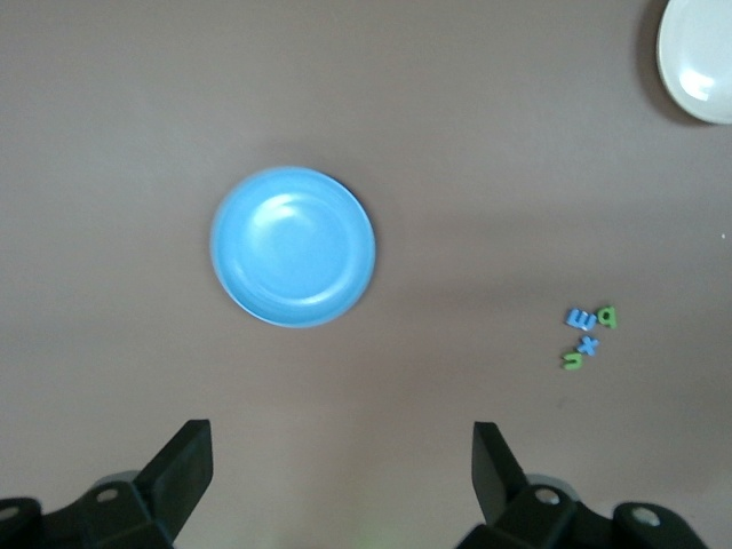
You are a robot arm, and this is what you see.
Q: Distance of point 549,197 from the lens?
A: 22.9 inches
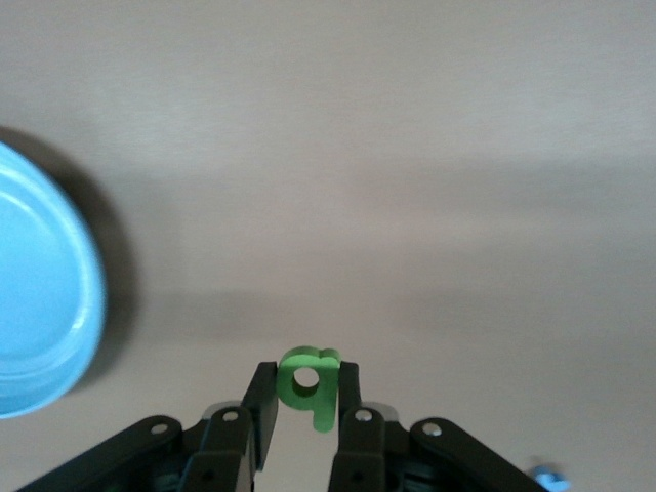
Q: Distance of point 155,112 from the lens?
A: 9.6 inches
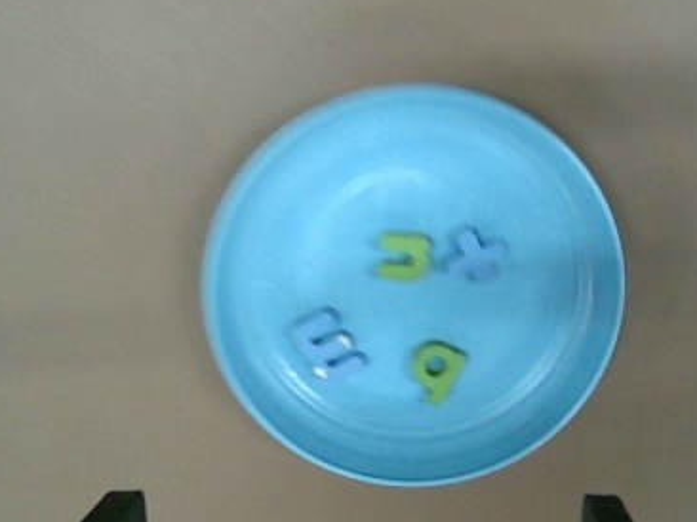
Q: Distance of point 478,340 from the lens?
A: 14.9 inches
